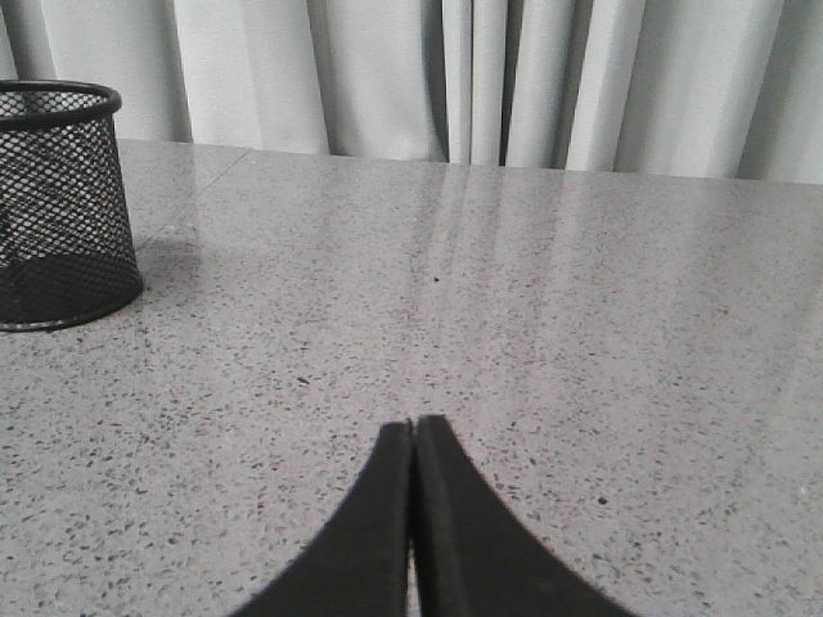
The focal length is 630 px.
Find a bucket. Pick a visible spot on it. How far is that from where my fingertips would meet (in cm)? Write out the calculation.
Where the fingertips would meet: at (420, 465), depth ≈ 11.7 cm
Bucket: at (57, 206), depth ≈ 27.3 cm
Forward = object depth - fingertip depth = 27.3 - 11.7 = 15.6 cm
Right of the fingertips ≈ -15.5 cm
Down from the fingertips ≈ -7.0 cm
Distance = √(forward² + right² + down²) = √(15.6² + (-15.5)² + (-7.0)²) = 23.1 cm
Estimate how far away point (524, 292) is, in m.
0.356
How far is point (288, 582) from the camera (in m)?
0.067
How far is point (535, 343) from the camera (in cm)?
30.6
